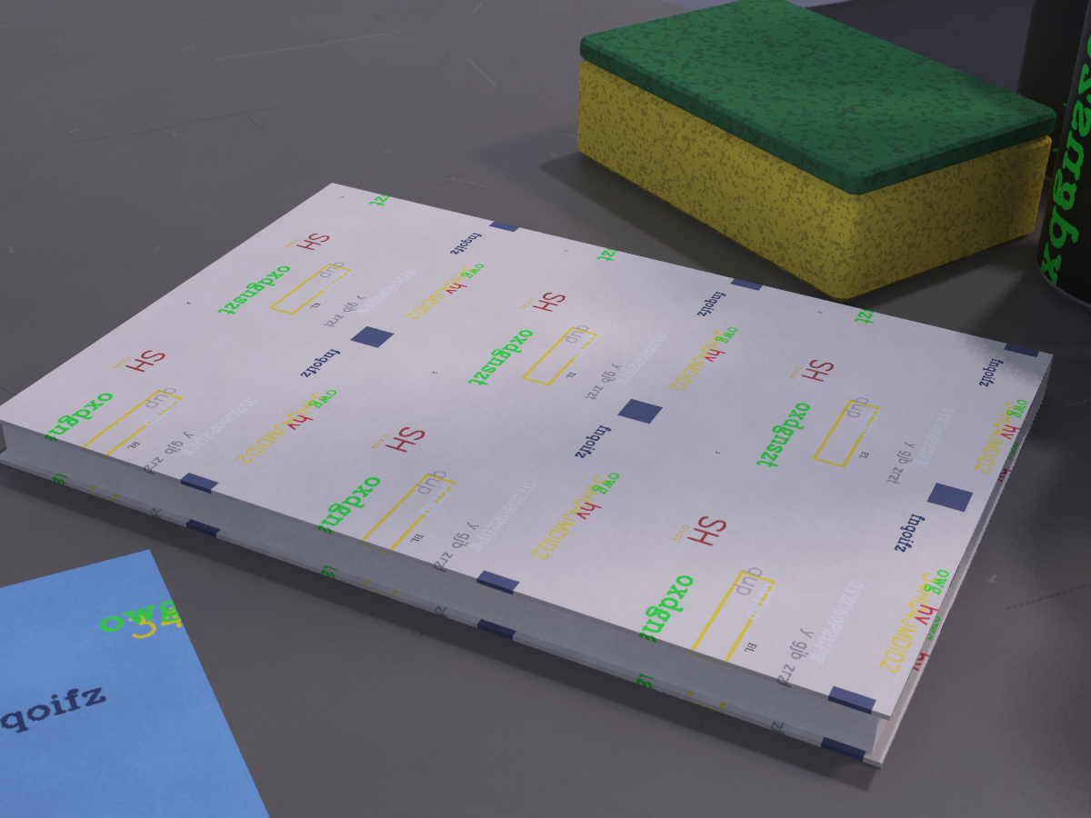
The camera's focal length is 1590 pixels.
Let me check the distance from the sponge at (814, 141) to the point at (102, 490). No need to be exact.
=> ~0.18m.
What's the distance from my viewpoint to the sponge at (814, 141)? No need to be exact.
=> ~0.38m.
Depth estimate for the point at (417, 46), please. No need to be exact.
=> ~0.53m.
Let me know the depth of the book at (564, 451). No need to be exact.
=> ~0.31m.
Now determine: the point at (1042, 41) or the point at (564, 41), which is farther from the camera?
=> The point at (564, 41).
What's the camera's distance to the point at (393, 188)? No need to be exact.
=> ~0.44m.
